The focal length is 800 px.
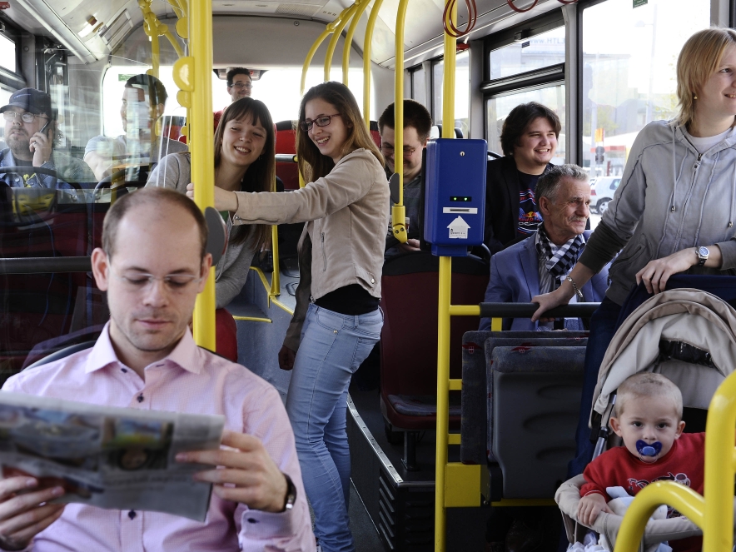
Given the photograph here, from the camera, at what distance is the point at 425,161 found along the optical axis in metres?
2.87

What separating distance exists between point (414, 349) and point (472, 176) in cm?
116

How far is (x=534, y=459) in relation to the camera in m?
2.69

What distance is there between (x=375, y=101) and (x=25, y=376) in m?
8.35

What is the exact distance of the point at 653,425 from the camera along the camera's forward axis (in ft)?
6.65

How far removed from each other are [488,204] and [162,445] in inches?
132

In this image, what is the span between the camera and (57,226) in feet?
9.68

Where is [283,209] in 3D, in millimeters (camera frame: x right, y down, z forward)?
(-259, -204, 2461)

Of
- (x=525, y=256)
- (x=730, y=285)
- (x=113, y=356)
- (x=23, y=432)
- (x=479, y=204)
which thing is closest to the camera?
(x=23, y=432)

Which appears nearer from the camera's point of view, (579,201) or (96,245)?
(96,245)

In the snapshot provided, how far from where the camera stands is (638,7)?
424 cm

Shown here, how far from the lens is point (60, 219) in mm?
2948

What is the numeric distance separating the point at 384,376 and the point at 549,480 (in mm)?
1071

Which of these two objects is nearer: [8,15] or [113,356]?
[113,356]

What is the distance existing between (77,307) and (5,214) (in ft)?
1.38

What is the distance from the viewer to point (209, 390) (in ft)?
5.01

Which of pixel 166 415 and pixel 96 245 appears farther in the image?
pixel 96 245

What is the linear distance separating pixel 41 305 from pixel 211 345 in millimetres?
1439

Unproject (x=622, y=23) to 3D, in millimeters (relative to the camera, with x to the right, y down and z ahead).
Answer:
(1410, -1398, 4434)

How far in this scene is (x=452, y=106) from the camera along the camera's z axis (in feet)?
8.89

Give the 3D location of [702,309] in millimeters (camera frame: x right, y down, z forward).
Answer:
(867, 86, 2073)

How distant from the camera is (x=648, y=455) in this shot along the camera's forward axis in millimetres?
2018

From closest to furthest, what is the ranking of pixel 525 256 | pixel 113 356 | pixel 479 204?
pixel 113 356
pixel 479 204
pixel 525 256
